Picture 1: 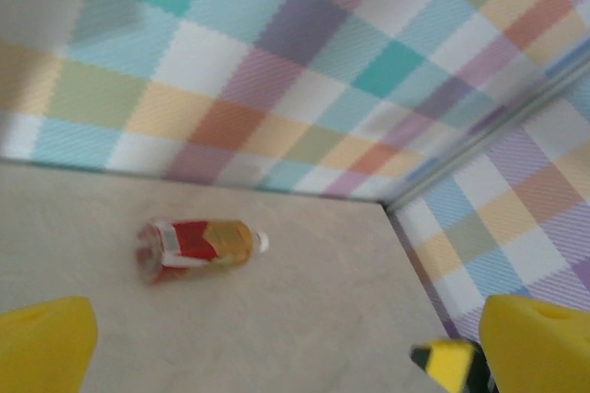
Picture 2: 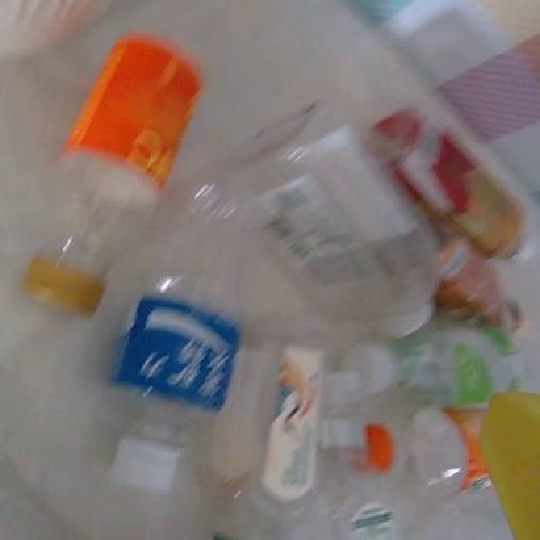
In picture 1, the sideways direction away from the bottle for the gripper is right.
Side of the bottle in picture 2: left.
